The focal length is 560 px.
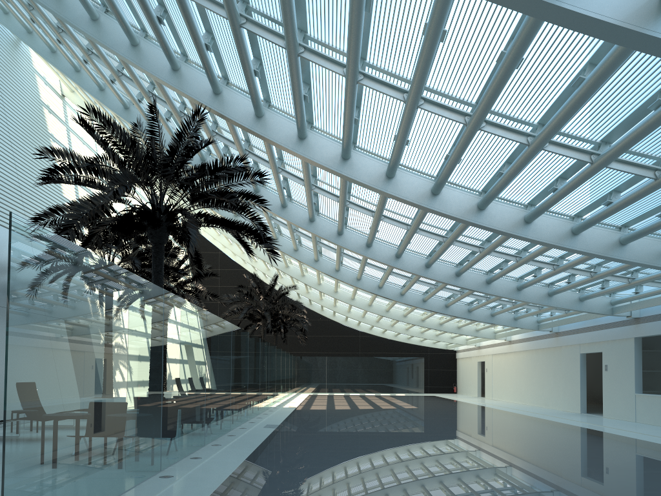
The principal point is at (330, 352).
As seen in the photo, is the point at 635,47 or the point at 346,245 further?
the point at 346,245

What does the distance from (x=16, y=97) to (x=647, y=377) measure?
23433 mm

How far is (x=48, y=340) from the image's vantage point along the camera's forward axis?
4.85 metres

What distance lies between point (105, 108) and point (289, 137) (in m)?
13.6

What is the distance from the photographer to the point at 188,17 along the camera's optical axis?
28.8ft

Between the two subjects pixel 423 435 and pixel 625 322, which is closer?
pixel 423 435

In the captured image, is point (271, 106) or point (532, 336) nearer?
point (271, 106)

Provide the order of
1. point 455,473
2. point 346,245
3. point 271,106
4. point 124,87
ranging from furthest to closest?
1. point 346,245
2. point 124,87
3. point 271,106
4. point 455,473

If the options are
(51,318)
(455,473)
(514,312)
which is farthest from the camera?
(514,312)

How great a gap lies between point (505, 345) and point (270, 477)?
24502 mm

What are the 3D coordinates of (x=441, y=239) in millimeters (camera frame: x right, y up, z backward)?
(2808, 2861, -14276)

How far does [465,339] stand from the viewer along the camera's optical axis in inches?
1393

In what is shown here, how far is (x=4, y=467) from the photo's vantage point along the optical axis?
4.21 m

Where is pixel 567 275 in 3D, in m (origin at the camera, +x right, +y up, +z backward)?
(6.69, 2.18, -15.91)

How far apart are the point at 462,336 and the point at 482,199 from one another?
25.3 m

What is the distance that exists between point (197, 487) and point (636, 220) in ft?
30.7

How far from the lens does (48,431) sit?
4.86 meters

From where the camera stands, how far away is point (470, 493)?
7.04 metres

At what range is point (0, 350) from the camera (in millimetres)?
15088

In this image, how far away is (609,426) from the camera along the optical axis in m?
15.9

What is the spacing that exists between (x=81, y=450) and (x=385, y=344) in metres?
37.1

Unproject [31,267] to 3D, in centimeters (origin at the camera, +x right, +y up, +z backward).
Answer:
(-243, 69, -456)

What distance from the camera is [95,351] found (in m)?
5.83
